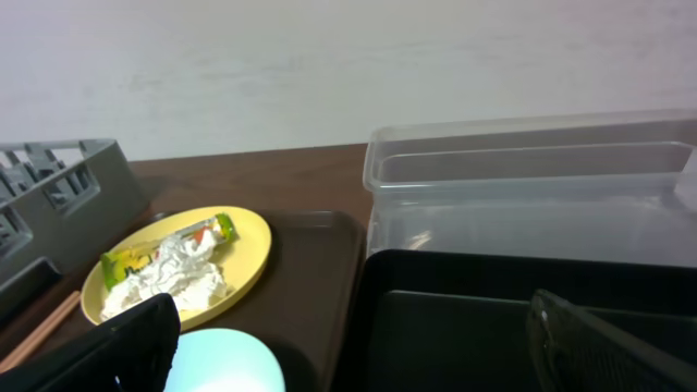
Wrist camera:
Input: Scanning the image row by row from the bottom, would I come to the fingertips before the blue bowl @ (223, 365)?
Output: No.
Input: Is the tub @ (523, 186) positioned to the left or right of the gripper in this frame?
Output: Right.
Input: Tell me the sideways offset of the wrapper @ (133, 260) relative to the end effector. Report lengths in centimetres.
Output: Left 22.1 cm.
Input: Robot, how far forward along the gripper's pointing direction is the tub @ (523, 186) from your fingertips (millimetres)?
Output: Roughly 261 mm.
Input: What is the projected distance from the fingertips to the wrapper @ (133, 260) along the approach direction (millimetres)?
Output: Roughly 229 mm.
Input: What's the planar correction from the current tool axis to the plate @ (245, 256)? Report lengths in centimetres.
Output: Left 10.8 cm; down 14.6 cm.
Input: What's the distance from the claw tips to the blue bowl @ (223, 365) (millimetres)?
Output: Roughly 197 mm.
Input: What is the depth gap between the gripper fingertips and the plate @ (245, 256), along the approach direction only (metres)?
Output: Roughly 0.243 m.
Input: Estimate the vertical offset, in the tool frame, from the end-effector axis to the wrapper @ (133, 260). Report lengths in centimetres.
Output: Down 14.3 cm.
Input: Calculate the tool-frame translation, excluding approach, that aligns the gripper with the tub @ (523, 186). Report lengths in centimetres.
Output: Right 18.1 cm; down 7.2 cm.
